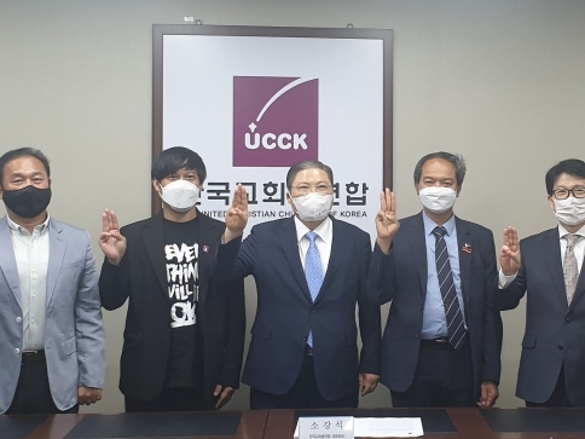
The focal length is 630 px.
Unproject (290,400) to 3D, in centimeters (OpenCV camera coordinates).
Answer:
(-1, 82, 284)

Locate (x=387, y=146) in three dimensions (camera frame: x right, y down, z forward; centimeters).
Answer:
(56, -42, 369)

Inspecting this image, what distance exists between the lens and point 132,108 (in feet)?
12.0

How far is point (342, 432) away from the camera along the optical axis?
1988 millimetres

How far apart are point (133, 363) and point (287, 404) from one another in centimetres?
72

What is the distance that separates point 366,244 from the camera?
3.01 metres

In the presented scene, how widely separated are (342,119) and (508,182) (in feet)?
3.50

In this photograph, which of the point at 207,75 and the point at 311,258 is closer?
the point at 311,258

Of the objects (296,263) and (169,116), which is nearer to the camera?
(296,263)

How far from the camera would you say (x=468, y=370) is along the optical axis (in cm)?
286

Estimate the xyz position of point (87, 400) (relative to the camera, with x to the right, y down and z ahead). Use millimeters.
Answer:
(-893, 790, 2752)

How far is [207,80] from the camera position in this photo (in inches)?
144

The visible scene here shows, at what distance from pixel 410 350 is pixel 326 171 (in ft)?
2.98

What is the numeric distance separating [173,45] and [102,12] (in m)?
0.46

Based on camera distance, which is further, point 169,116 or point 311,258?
point 169,116

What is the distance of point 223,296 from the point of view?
2.95m

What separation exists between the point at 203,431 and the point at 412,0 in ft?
9.15

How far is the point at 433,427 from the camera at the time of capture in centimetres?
215

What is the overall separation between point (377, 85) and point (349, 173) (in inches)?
21.5

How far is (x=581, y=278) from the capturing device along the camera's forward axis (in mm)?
2857

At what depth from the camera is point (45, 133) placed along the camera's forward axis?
3.64 metres
